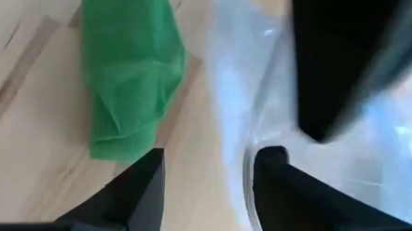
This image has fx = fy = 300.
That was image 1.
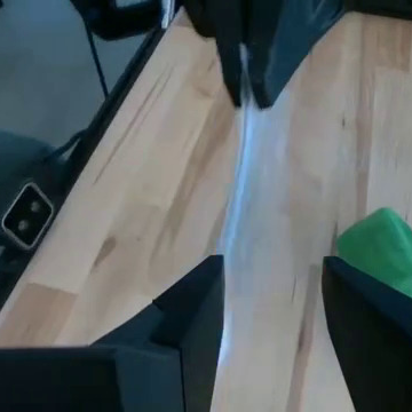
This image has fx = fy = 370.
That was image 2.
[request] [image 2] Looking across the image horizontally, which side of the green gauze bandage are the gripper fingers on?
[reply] Left
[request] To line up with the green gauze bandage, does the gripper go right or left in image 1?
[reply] Left
